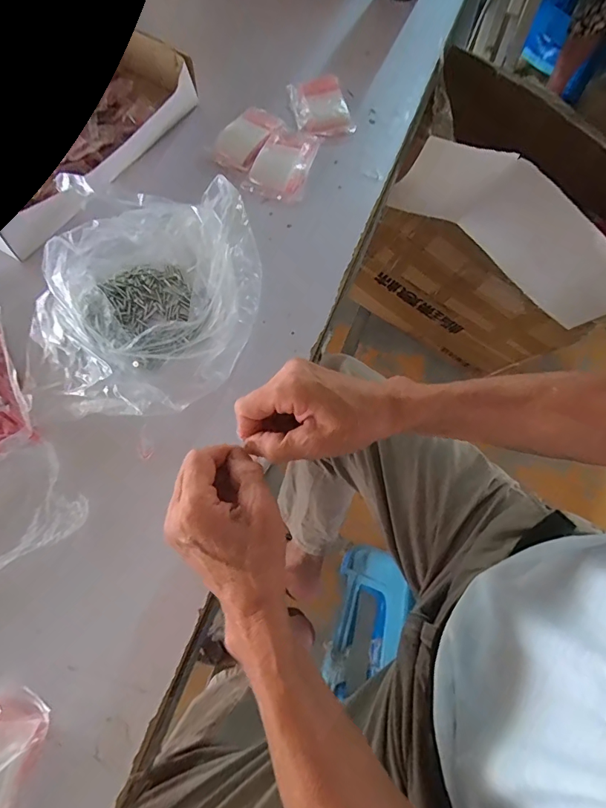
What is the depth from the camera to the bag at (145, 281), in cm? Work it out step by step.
Edge pixels: (83, 177), (83, 416)
Real size across the line of sight ≈ 24.6 cm
Size in the image = 416 - 177 = 239 px
Focal length ≈ 430 px
Depth = focal length · real size / size in the image = 430 · 24.6 / 239 = 44.3 cm
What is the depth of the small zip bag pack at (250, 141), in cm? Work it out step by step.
Edge pixels: (265, 110), (221, 166)
Real size across the line of sight ≈ 9.3 cm
Size in the image = √((265 - 221)² + (166 - 110)²) = 71 px
Depth = focal length · real size / size in the image = 430 · 9.3 / 71 = 56.3 cm
